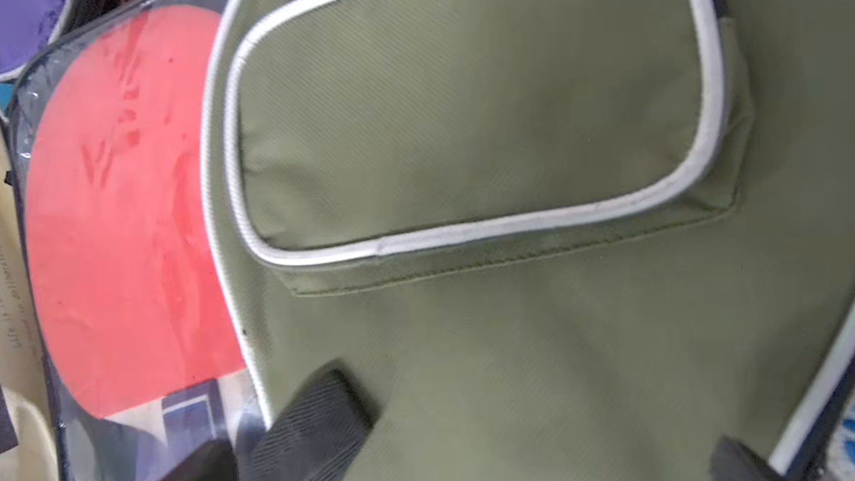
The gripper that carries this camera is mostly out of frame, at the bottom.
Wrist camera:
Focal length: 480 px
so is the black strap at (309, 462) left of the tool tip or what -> Yes
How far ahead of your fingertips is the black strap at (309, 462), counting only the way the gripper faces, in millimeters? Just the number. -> 29
